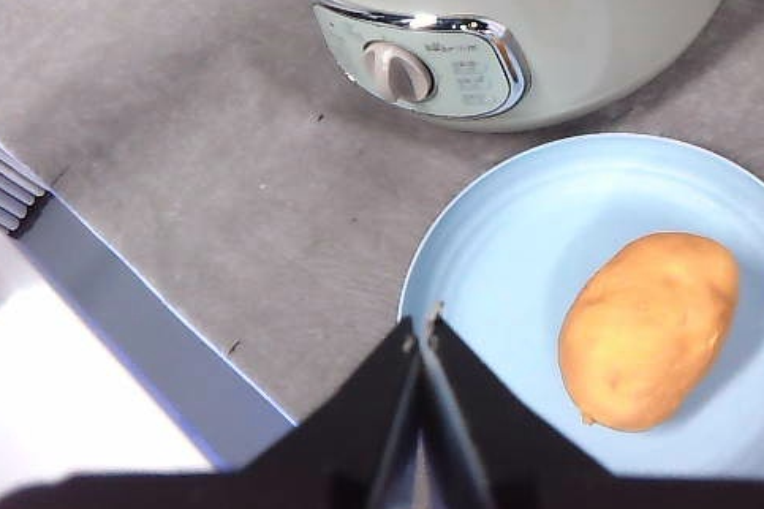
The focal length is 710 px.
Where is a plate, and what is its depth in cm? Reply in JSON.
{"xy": [510, 253], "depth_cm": 38.1}
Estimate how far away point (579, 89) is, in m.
0.366
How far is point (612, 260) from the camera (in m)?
0.315
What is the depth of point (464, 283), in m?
0.380
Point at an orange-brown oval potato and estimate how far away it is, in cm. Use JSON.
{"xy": [642, 332], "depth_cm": 28.8}
